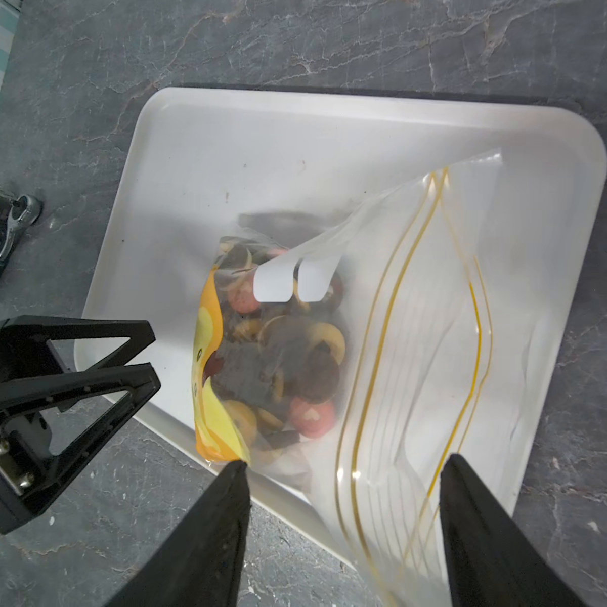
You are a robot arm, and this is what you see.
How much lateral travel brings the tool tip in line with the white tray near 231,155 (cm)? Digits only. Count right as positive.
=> -9.6
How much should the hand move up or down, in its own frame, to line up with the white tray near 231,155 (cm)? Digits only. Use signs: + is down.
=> -5.7
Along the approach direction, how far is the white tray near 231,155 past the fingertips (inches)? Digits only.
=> 9.8
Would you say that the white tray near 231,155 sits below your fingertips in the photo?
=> no
